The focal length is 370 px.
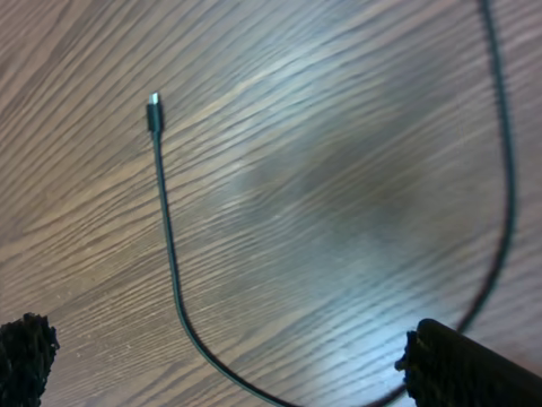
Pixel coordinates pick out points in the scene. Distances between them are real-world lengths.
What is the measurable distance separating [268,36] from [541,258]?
22.5 centimetres

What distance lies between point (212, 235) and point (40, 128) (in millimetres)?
165

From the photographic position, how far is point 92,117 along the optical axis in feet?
0.881

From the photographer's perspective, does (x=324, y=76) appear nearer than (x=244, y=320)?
Yes

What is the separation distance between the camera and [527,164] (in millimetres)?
238

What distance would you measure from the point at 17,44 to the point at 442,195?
0.329 metres

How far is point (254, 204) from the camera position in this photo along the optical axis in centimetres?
26.6

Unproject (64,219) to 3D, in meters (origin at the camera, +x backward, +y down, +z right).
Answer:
(-0.291, 0.014, -0.172)

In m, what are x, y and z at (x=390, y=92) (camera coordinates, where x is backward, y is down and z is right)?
(-0.239, -0.070, 0.075)

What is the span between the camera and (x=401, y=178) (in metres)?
0.249

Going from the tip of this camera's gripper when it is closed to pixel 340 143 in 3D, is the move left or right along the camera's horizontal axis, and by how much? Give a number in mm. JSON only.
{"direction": "right", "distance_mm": 55}

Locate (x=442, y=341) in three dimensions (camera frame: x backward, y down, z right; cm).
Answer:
(-8.7, 3.2, 3.9)

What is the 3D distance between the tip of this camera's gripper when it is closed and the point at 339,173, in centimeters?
17.7

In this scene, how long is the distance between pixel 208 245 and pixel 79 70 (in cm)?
16.4

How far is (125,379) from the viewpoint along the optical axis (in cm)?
31.6

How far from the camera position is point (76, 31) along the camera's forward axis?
0.256m

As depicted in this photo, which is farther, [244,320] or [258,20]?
[244,320]

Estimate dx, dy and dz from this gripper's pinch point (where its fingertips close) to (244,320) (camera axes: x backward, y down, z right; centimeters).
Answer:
(-19.3, 5.7, -1.2)

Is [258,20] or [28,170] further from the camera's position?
[28,170]

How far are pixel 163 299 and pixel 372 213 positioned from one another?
17.6cm

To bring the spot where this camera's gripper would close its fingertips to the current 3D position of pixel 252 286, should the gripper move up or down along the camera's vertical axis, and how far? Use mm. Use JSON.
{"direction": "down", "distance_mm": 29}

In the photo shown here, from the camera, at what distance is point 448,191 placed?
0.247 m

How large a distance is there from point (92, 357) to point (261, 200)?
21.7 cm

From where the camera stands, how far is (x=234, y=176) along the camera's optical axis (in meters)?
0.264

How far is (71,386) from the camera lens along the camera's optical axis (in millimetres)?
328
